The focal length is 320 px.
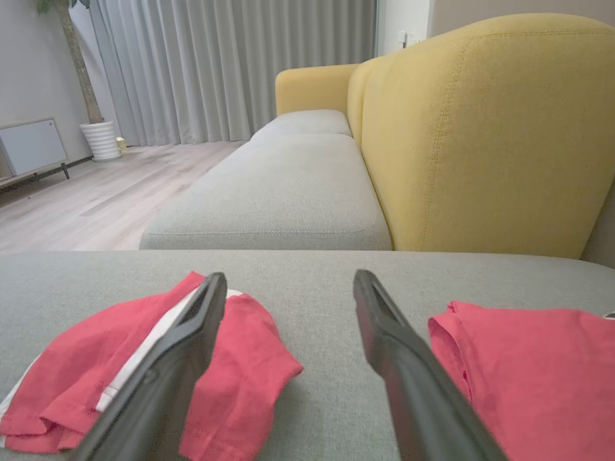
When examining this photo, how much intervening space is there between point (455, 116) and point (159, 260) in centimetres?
50.5

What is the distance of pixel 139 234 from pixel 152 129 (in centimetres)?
291.9

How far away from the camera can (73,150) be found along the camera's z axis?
303.6cm

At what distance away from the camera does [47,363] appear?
0.250m

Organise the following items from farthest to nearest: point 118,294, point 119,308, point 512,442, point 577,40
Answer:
point 577,40, point 118,294, point 119,308, point 512,442

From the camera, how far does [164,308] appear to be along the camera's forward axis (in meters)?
0.268

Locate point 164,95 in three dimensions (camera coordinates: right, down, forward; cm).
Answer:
(-167.2, -159.0, 370.0)

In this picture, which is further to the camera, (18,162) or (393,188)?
(18,162)

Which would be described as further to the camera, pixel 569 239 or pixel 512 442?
pixel 569 239

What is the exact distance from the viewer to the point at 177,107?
3.761m

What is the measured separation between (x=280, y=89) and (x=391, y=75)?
212.3 cm

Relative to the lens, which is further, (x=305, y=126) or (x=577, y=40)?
(x=305, y=126)

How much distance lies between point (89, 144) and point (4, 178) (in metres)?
1.226

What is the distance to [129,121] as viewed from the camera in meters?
3.838

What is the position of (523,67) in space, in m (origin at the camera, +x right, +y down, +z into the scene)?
(0.299, -0.225, 0.464)

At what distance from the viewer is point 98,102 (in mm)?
3377

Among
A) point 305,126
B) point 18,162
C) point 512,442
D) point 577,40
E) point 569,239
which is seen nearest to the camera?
point 512,442

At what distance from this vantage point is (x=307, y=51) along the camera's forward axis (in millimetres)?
3495

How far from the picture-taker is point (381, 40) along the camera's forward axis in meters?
2.946

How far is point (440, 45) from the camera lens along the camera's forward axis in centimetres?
56.8

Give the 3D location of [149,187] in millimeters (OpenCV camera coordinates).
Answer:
(-1146, -315, 2242)

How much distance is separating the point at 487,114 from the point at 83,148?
3.791 meters

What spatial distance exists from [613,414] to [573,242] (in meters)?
0.467
